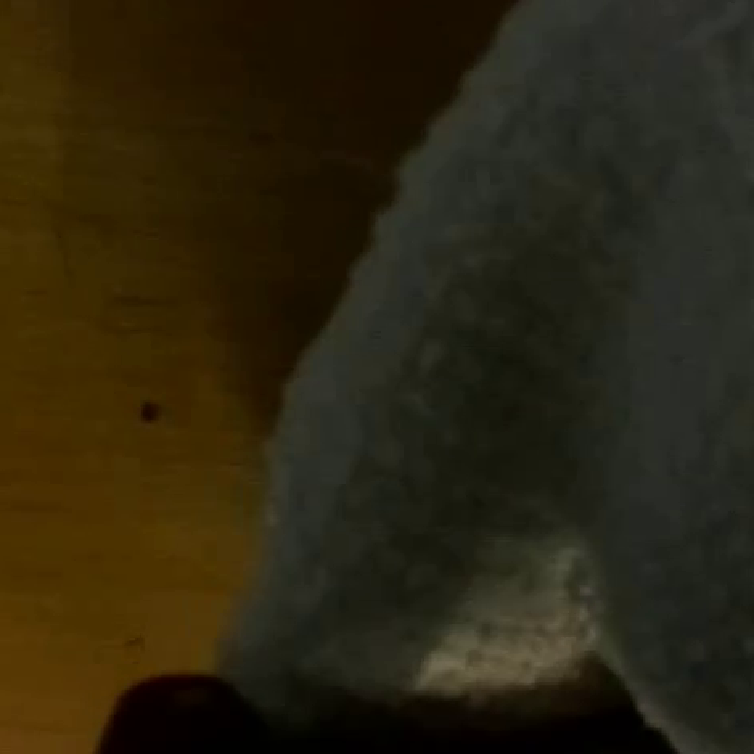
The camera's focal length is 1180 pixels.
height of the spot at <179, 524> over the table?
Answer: 0.000 m
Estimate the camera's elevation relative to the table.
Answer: 0.259 m
